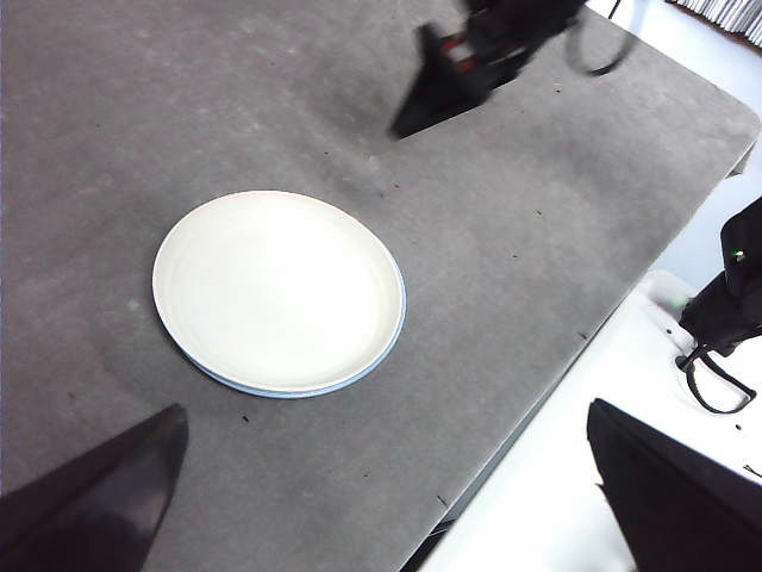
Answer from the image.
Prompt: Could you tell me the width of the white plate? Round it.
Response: Roughly 8in.

